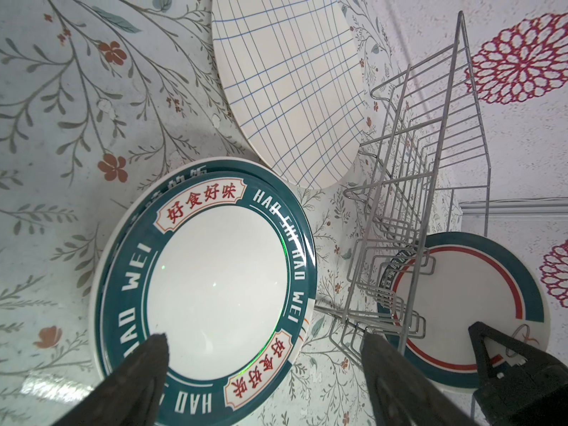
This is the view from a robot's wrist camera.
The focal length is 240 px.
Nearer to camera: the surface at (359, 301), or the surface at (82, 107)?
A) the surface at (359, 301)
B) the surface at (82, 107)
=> B) the surface at (82, 107)
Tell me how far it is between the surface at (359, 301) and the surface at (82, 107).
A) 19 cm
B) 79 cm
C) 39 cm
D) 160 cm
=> C) 39 cm
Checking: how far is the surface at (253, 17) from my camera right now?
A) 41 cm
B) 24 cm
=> B) 24 cm
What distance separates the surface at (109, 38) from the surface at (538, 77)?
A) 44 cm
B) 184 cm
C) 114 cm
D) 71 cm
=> D) 71 cm
